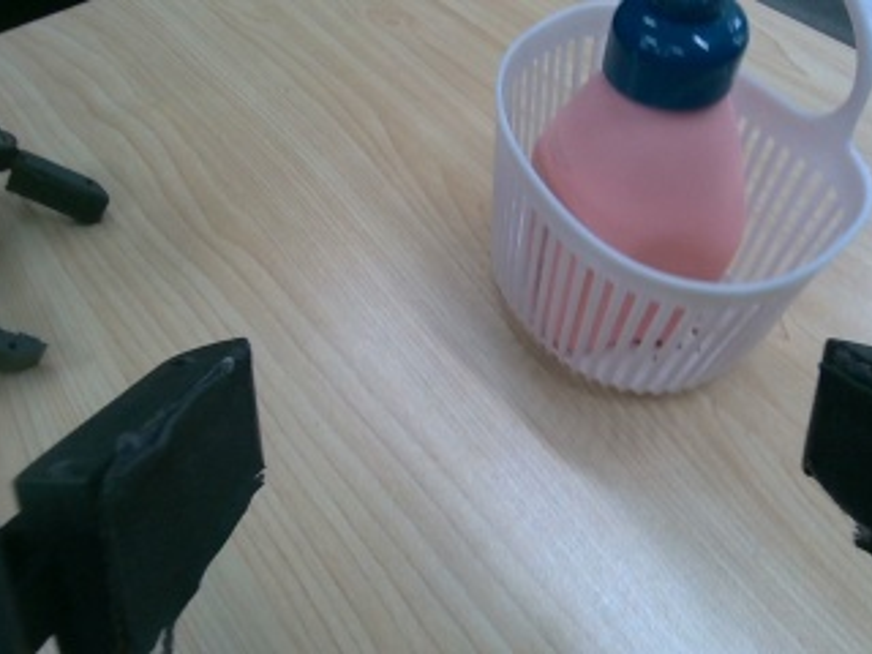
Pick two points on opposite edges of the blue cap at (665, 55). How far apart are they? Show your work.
Real span ≈ 3.6 cm
Edges: (606, 55), (742, 55)
Apparent span = 742 − 606 = 136 px
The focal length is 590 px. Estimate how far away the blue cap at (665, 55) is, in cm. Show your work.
Distance from the camera = focal length × real span / apparent span = 590 × 3.6 / 136 = 15.6 cm
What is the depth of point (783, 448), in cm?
23.2
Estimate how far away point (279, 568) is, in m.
0.211
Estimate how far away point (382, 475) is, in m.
0.228
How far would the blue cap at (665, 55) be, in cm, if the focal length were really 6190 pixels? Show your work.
Distance from the camera = focal length × real span / apparent span = 6190 × 3.6 / 136 = 163.9 cm
